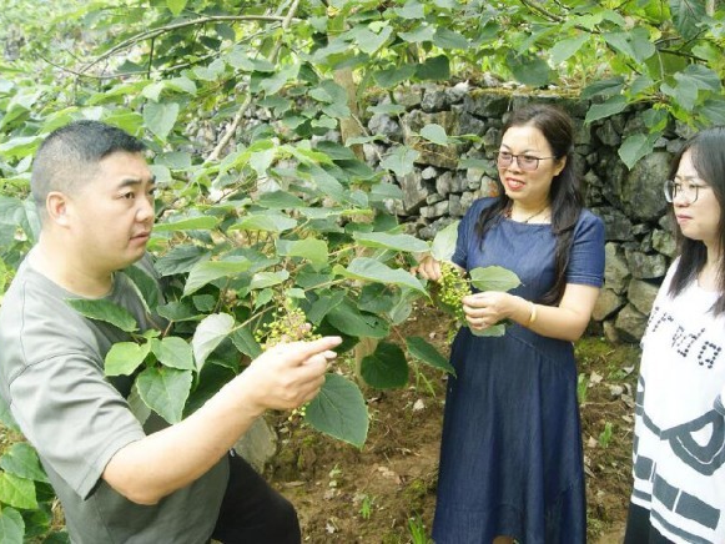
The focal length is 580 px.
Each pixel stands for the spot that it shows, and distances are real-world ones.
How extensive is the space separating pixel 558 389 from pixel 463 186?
245 cm

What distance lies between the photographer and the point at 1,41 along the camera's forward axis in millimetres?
5417

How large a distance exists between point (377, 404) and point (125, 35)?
86.9 inches

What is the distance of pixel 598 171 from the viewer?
334cm

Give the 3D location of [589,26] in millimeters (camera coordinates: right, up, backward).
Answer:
(593, 640, -1518)

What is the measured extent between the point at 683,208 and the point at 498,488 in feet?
3.40

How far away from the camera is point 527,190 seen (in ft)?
5.83

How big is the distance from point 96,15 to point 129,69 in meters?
0.24

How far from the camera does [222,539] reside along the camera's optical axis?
1766 millimetres

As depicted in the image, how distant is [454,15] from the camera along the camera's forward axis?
204 centimetres

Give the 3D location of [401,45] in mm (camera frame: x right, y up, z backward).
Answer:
(124, 727, -1876)

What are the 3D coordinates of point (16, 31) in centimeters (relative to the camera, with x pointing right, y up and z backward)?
(-357, 248, -610)

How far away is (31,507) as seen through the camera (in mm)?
1418

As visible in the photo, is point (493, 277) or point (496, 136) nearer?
point (493, 277)

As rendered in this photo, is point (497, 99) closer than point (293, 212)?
No

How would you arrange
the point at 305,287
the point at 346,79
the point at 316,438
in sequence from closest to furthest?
the point at 305,287 → the point at 346,79 → the point at 316,438

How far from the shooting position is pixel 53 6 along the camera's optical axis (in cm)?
555

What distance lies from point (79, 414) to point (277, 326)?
36 cm

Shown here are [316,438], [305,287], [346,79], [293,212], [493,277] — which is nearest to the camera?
[305,287]

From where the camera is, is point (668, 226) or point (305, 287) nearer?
point (305, 287)

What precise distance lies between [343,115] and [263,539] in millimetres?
1305

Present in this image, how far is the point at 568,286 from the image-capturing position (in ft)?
5.68

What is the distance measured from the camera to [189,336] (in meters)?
1.29
